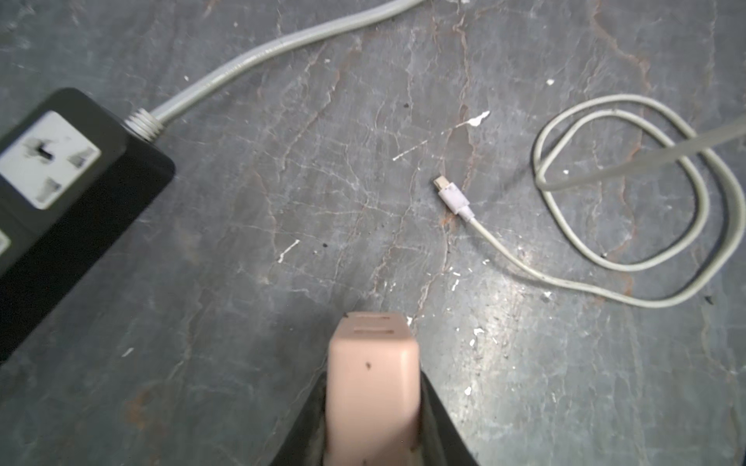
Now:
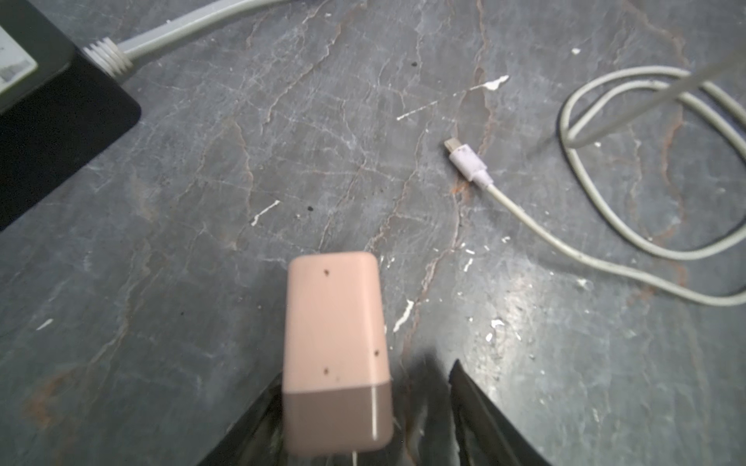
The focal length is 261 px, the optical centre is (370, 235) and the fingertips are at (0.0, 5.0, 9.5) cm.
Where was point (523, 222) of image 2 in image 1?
[500, 248]
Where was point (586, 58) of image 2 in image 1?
[559, 88]
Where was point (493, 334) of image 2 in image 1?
[475, 340]
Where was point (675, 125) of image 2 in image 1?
[634, 149]
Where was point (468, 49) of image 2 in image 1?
[453, 87]
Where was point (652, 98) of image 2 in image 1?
[615, 125]
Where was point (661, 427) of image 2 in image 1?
[603, 403]
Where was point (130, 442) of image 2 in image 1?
[206, 435]
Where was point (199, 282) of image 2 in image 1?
[242, 312]
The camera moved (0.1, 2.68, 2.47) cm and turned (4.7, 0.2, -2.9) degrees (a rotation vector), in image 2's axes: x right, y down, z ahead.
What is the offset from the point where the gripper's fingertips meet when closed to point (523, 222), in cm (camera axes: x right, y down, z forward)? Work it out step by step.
In image 1: (500, 248)
Lens distortion: small
Without the rotation = (500, 248) rotated by (-4.7, -0.2, 2.9) degrees = (499, 276)
Disparity in y = 276 − 222 = 54 px
Pixels from centre = 276 − 235 = 41 px
Depth = (focal length × move down − pixels from centre × move ahead) / disparity = (261 × 2.68 − 41 × 2.47) / 54 = (699.48 − 101.27) / 54 = 598.21 / 54 = 11.1 cm
Right of the camera = (x − centre x) × depth / focal length = (523 − 370) × 11.1 / 261 = 6.5 cm
Down from the camera = (y − centre y) × depth / focal length = (222 − 235) × 11.1 / 261 = -0.6 cm
Offset = (right, down, depth) − fingertips = (6.5, -0.6, 11.1) − (0.0, 5.0, 9.5) = (6.5, -5.6, 1.6) cm
If I closed now, would that point be between the fingertips? no
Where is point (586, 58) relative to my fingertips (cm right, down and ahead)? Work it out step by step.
In image 1: (559, 88)
Lens distortion: small
Without the rotation = (559, 88) rotated by (-4.7, -0.2, 2.9) degrees = (557, 124)
Disparity in y = 124 − 58 = 66 px
Pixels from centre = 124 − 235 = -111 px
Depth = (focal length × move down − pixels from centre × move ahead) / disparity = (261 × 2.68 − (-111) × 2.47) / 66 = (699.48 − (-274.17)) / 66 = 973.65 / 66 = 14.8 cm
Right of the camera ≈ 12.3 cm
Down from the camera ≈ -9.5 cm
Offset = (right, down, depth) − fingertips = (12.3, -9.5, 14.8) − (0.0, 5.0, 9.5) = (12.3, -14.5, 5.3) cm
If I closed now, would that point be between the fingertips? no
